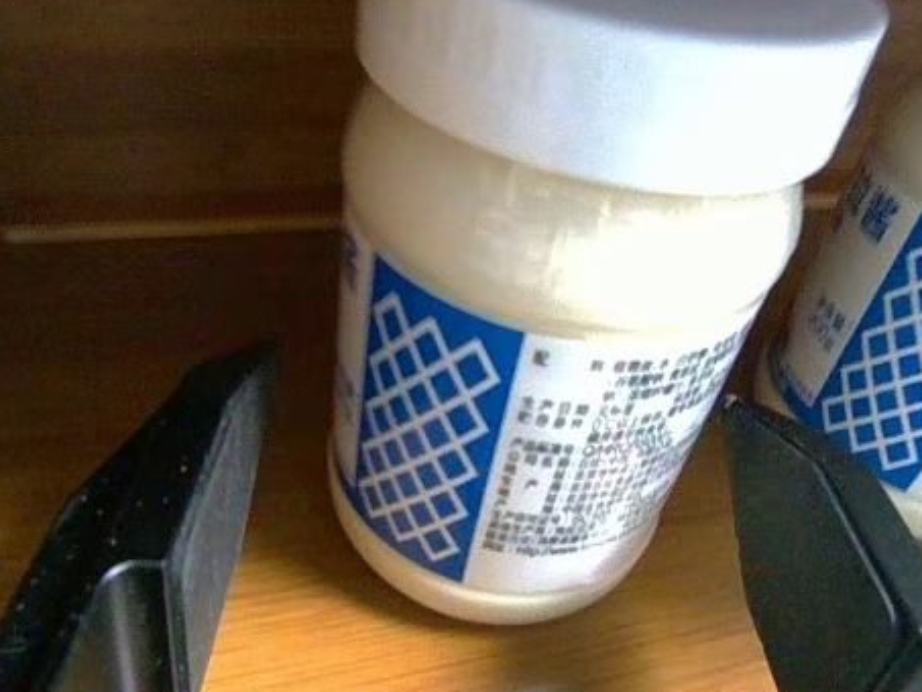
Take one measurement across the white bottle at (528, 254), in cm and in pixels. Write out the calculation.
Real span ≈ 5.5 cm
Endpoints: (348, 228), (765, 289)
Span in the image = √((765 − 348)² + (289 − 228)²) = 421 px
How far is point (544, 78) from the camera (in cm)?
8.1
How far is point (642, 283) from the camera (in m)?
0.09
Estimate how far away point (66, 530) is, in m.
0.07
